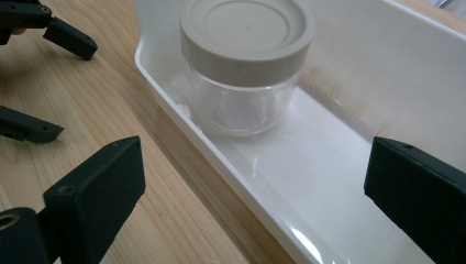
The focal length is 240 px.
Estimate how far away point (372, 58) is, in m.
0.179
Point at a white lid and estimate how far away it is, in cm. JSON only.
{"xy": [246, 36], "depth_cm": 13.6}
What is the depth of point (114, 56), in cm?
24.9
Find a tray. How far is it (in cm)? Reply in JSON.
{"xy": [383, 87], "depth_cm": 18.1}
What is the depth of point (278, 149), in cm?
19.5
